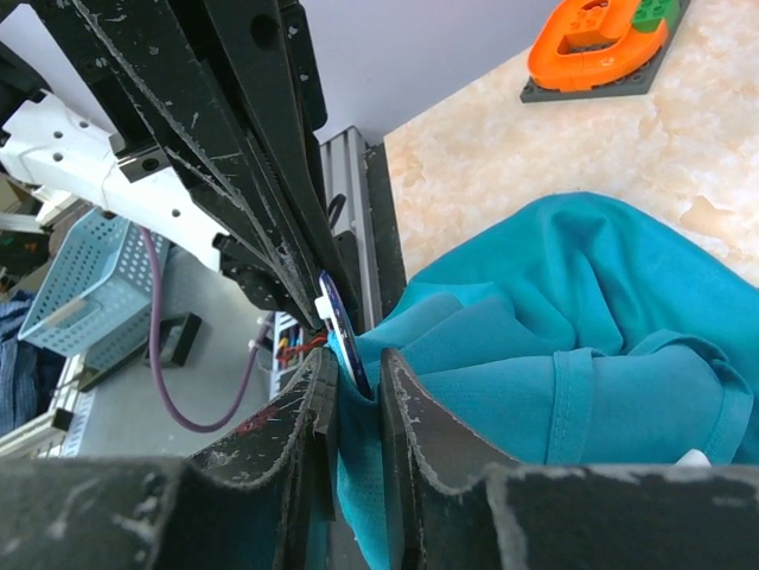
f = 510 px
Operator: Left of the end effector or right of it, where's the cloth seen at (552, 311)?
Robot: right
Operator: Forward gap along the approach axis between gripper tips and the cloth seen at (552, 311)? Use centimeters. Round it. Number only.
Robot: 14
